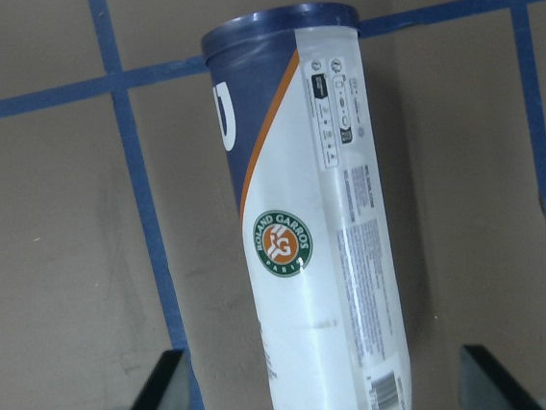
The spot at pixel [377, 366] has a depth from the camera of 20.2 centimeters.
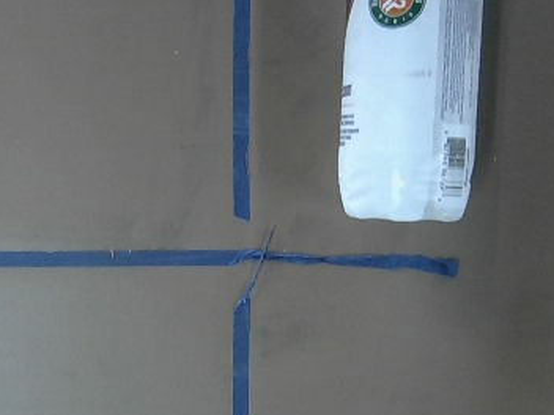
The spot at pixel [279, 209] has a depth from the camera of 45.4 centimeters.
